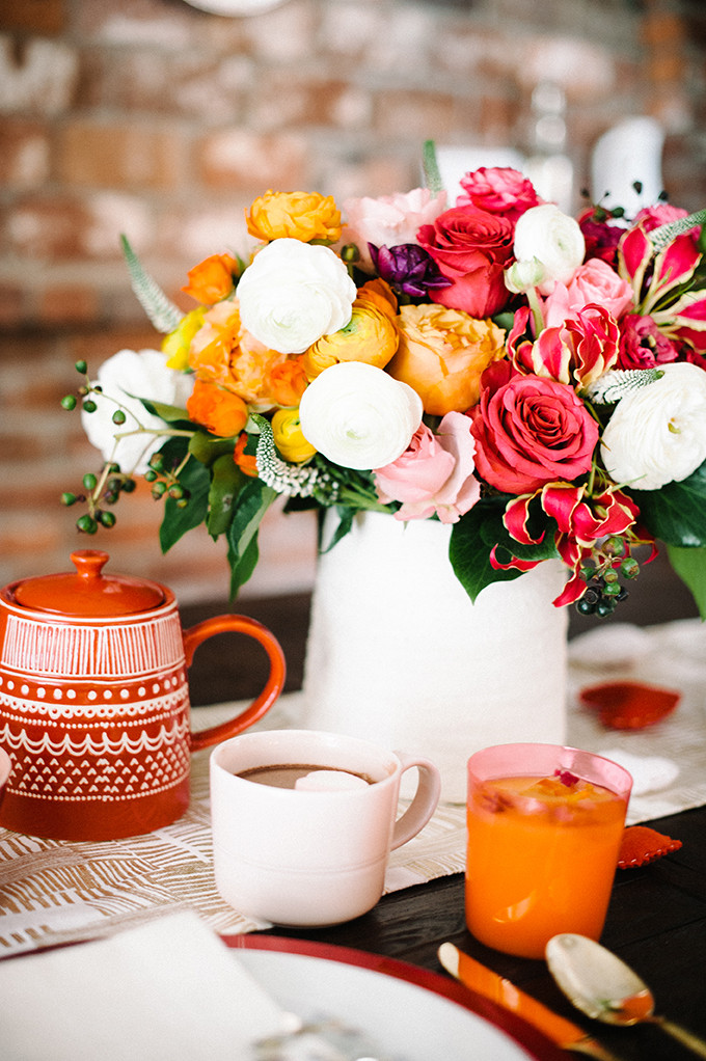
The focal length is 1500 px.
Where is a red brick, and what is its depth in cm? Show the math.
Location: (118, 156)
Edges: (57, 152), (181, 159)
Size in the image = √((181 − 57)² + (159 − 152)²) = 124 px
Real size ≈ 16.3 cm
Distance = focal length × real size ÷ size in the image = 1500 × 16.3 ÷ 124 = 197.2 cm
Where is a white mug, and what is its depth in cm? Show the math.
Location: (310, 825)
Edges: (215, 860), (439, 779)
Size in the image = √((439 − 215)² + (860 − 779)²) = 238 px
Real size ≈ 12.6 cm
Distance = focal length × real size ÷ size in the image = 1500 × 12.6 ÷ 238 = 79.4 cm
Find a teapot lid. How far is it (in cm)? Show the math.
Location: (88, 590)
Edges: (12, 588), (163, 592)
Size in the image = √((163 − 12)² + (592 − 588)²) = 151 px
Real size ≈ 9.0 cm
Distance = focal length × real size ÷ size in the image = 1500 × 9.0 ÷ 151 = 89.4 cm
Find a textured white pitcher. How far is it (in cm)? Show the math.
Location: (432, 648)
Edges: (314, 595), (564, 710)
Size in the image = √((564 − 314)² + (710 − 595)²) = 275 px
Real size ≈ 17.5 cm
Distance = focal length × real size ÷ size in the image = 1500 × 17.5 ÷ 275 = 95.5 cm
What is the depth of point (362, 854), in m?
0.79
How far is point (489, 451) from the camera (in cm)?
87.6
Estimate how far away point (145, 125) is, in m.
1.99
